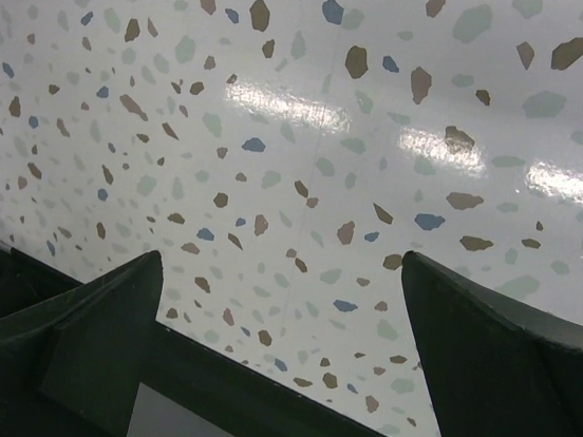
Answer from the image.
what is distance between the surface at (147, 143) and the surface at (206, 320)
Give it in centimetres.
18.3 centimetres.
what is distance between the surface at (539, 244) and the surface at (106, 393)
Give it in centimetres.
25.0 centimetres.
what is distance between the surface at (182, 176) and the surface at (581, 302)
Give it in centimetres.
30.0 centimetres.
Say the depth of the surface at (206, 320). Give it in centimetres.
41.6 centimetres.
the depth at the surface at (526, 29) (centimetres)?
21.1 centimetres.
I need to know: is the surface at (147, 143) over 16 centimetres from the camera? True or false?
True.
